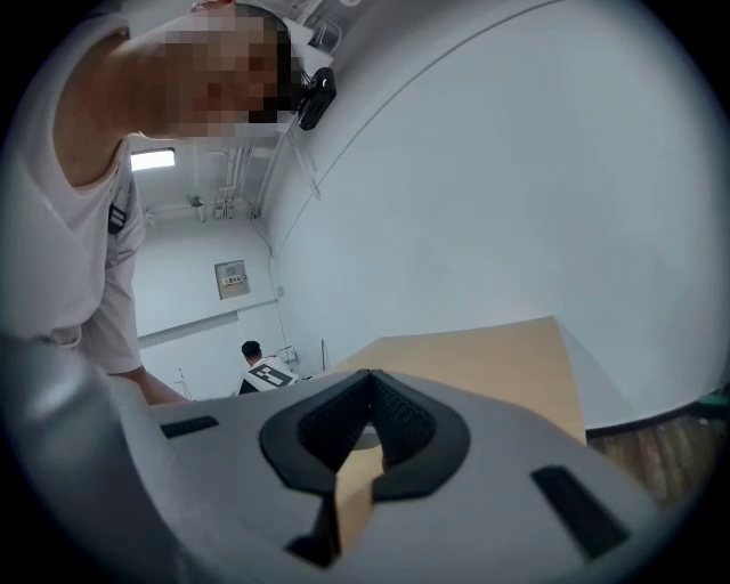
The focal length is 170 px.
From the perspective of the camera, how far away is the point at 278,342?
243.6 centimetres

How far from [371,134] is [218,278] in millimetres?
2622

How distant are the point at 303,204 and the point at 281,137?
0.924m

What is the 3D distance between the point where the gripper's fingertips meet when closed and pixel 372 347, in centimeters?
97.4

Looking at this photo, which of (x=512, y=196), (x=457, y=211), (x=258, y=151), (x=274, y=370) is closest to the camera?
(x=274, y=370)

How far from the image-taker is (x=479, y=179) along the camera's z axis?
57.0 centimetres

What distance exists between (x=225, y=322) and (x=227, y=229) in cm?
143.6

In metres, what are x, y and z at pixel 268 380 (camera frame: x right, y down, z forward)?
(-0.139, 0.128, 0.207)

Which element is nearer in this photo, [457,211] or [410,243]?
[457,211]

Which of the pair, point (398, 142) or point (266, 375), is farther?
point (398, 142)

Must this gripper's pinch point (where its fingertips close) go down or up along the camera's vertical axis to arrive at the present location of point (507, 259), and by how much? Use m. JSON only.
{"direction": "up", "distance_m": 0.174}

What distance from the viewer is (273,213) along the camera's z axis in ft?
7.125

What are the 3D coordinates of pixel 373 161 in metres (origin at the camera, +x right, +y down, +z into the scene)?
(0.038, -0.777, 0.903)

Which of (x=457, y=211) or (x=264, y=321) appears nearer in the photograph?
(x=457, y=211)

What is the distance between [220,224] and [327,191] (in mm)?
2207

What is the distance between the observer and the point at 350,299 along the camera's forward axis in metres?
1.315

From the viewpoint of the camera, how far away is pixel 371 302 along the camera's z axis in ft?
3.828

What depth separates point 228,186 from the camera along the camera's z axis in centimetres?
173.0

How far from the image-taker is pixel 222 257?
2127mm

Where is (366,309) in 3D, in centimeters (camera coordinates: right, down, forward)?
(-0.4, 14.3, 121.1)

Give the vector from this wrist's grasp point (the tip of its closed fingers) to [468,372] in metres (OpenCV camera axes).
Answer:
(0.324, 0.208, 0.359)

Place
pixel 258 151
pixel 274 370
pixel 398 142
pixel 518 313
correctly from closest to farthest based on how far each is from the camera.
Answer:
pixel 274 370 → pixel 518 313 → pixel 398 142 → pixel 258 151

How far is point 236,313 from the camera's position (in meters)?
2.162

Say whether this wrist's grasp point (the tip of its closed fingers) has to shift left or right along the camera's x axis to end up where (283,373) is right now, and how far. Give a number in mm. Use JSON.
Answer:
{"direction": "left", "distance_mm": 127}

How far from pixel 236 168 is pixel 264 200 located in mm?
714

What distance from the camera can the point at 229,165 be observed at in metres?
1.475

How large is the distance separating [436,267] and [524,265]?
386mm
